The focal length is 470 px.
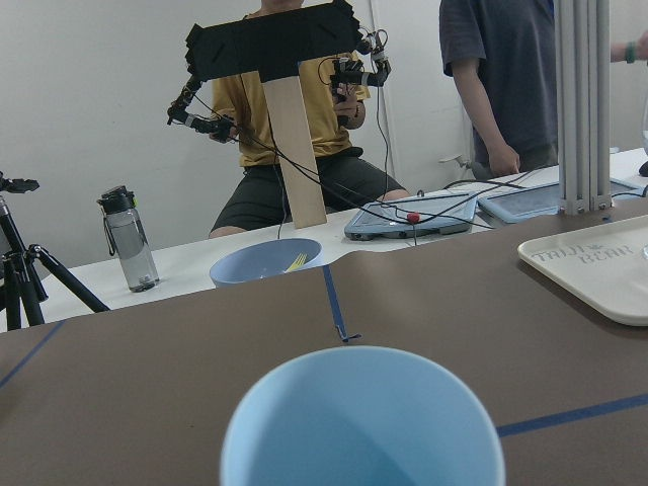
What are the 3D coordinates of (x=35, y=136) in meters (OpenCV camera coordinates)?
(-1.424, -0.540, 2.316)

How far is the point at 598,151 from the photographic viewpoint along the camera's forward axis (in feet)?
2.154

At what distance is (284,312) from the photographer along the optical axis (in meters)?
0.583

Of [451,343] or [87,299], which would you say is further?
[87,299]

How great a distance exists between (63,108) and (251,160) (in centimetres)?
122.7

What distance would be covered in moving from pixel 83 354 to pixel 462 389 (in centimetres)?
52.2

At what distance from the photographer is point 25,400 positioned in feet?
1.644

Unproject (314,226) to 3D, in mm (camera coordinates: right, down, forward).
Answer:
(-28, -53, 1284)

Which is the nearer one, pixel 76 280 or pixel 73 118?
pixel 76 280

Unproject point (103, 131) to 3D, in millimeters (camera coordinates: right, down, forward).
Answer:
(-1103, -573, 2352)

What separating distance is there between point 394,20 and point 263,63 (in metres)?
1.469

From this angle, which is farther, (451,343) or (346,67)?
(346,67)

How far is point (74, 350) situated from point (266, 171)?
1144 mm

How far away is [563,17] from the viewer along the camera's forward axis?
0.613 m

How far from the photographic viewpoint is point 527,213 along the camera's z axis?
973 millimetres

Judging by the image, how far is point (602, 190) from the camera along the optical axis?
67.5 cm

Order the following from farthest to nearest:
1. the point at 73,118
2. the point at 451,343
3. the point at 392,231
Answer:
the point at 73,118
the point at 392,231
the point at 451,343

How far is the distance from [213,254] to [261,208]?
0.334 metres

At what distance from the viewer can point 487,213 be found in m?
1.064

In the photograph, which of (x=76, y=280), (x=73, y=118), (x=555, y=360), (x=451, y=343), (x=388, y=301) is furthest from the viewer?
(x=73, y=118)

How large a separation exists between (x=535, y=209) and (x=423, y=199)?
29.3 cm

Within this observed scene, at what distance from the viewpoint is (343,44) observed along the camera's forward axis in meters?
1.165

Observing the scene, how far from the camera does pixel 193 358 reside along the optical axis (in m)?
0.517
